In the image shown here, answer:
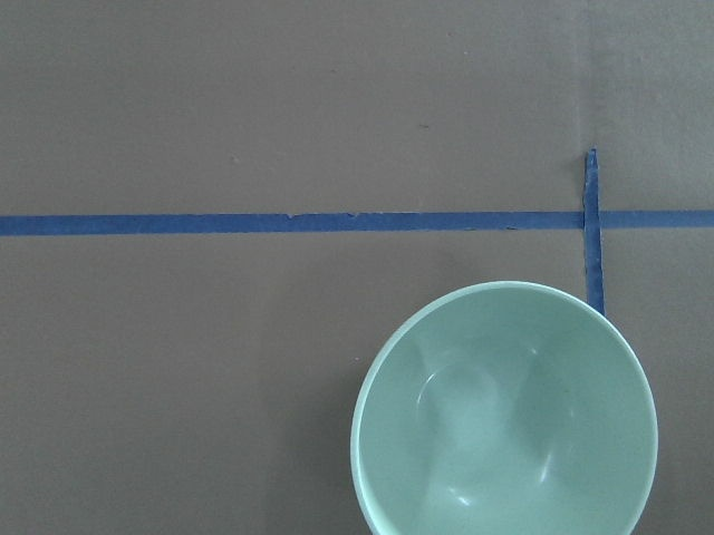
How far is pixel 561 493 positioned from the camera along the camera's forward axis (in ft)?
0.806

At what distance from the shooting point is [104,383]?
248mm

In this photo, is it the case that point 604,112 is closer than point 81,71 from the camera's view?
No

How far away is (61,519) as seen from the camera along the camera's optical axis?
243mm

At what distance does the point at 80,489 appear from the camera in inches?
9.63

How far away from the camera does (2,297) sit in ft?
0.802

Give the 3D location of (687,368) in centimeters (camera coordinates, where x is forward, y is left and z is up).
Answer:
(28.6, -18.3, -5.4)

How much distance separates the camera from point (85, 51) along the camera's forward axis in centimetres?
25.5

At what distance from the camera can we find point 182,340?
254 mm

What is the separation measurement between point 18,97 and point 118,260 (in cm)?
9.3

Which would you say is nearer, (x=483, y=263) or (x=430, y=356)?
(x=430, y=356)

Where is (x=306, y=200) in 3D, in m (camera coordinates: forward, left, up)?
(0.265, 0.026, 0.036)

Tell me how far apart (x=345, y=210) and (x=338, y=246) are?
0.019 m

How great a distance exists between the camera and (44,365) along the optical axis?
0.805 ft

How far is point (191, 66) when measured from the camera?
10.30 inches

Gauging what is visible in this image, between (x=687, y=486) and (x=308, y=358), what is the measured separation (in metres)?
0.219

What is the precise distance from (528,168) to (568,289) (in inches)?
2.70

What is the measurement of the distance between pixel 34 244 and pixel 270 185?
11.6 cm

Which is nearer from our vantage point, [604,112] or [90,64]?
[90,64]

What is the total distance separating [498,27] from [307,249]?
6.33 inches

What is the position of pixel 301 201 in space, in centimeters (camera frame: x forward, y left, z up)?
(26.5, 2.8, 3.6)
